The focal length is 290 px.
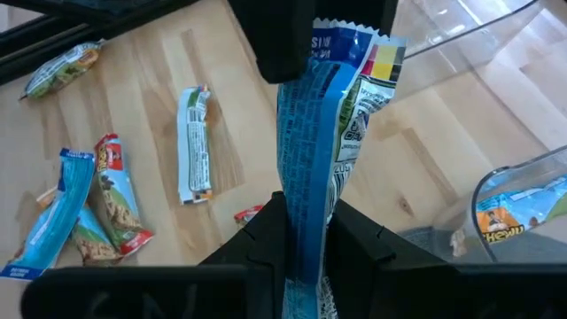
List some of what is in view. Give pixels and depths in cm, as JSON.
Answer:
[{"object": "blue granola bar", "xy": [323, 133], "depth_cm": 7.5}]

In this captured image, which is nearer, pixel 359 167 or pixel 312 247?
pixel 312 247

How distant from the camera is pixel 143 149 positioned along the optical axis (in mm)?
331

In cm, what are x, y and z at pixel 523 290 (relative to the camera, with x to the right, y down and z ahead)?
(3.0, 1.6, 3.5)

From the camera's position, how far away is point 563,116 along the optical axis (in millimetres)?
277

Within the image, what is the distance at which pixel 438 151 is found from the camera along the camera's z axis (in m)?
0.282

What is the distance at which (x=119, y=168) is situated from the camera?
30.2 cm

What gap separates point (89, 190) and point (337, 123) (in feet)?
1.034

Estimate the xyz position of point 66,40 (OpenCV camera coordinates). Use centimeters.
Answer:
(-29.5, -16.1, 39.0)

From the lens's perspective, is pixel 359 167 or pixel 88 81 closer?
pixel 359 167

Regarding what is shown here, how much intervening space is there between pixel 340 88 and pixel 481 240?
0.449 ft

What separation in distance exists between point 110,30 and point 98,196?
24.1cm

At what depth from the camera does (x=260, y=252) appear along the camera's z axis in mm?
63

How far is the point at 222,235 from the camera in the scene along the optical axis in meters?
0.282

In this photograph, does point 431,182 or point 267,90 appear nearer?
point 431,182

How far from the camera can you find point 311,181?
0.258 feet

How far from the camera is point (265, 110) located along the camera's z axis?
326 millimetres

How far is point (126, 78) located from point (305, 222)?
0.381 meters
